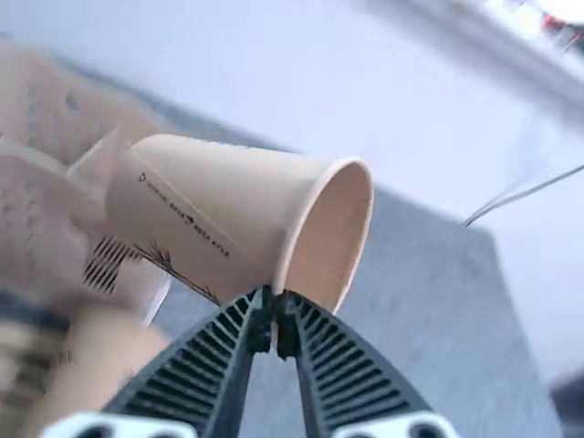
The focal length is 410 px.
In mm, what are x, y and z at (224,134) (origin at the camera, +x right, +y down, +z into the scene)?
(-101, -110, 532)

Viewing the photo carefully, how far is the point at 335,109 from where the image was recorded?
526mm

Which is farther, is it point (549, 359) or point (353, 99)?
point (549, 359)

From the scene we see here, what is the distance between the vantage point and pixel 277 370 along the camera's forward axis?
0.365 meters

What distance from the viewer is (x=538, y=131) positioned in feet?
1.766

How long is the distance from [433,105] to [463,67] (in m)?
0.056

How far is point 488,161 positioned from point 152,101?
454mm

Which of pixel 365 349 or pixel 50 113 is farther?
pixel 50 113

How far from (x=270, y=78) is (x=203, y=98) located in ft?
0.302

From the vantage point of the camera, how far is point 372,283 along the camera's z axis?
19.13 inches

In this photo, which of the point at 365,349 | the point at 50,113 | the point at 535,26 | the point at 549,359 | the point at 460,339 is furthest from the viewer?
the point at 549,359

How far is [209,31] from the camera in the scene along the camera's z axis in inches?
18.08

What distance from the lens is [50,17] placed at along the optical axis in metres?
0.451

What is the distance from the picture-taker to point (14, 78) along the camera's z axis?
254 millimetres

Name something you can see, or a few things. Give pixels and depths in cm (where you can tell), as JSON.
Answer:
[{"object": "standing cup", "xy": [64, 366]}, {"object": "paper cup", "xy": [229, 220]}, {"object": "blurred basket", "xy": [46, 164], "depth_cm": 20.6}]

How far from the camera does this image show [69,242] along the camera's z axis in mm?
250

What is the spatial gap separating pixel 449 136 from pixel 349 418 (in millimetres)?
529

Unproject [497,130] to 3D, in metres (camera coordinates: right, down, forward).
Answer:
(0.255, -0.116, 0.541)
